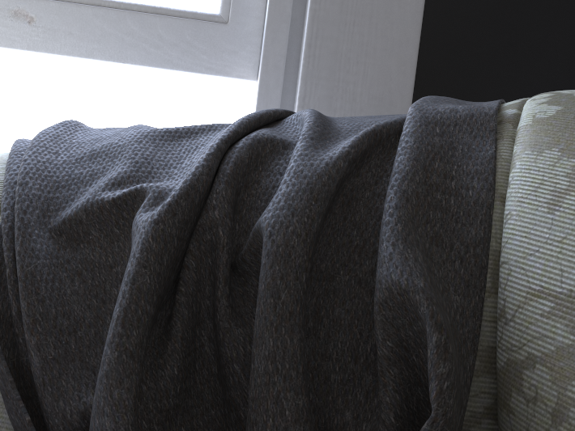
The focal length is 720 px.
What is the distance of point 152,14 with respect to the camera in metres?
1.15

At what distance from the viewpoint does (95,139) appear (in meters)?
0.67

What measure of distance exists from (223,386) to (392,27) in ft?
2.51

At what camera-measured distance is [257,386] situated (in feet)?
1.43

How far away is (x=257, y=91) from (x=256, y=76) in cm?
6

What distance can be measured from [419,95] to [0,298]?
2.93 feet

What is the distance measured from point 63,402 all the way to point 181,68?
2.56 feet

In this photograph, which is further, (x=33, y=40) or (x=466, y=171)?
(x=33, y=40)

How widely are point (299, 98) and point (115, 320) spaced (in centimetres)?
70

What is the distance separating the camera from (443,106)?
22.4 inches

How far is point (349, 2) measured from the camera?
1.10 meters

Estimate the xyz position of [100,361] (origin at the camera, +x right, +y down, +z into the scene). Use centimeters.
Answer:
(-13, 10, 49)

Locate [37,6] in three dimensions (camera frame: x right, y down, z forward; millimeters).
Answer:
(-400, -336, 1134)

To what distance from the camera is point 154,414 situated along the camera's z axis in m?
0.47

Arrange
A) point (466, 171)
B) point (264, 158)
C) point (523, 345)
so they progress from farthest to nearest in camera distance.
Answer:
point (264, 158), point (466, 171), point (523, 345)

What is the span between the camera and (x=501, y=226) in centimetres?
48

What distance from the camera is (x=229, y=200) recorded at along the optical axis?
1.72 ft

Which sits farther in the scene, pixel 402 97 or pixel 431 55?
pixel 431 55

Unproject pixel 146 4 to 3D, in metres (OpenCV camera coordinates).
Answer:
(-0.23, -0.34, 1.16)

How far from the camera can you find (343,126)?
62 centimetres

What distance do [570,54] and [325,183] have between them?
945mm

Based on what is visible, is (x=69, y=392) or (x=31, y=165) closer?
(x=69, y=392)

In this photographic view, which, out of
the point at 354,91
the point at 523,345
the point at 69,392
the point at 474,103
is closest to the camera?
the point at 523,345
